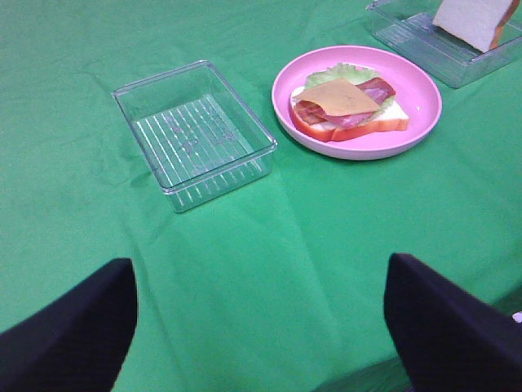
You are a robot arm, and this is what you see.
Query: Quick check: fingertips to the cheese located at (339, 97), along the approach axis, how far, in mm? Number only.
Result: 407
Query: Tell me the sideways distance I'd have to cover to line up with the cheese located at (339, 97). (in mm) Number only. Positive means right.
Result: 107
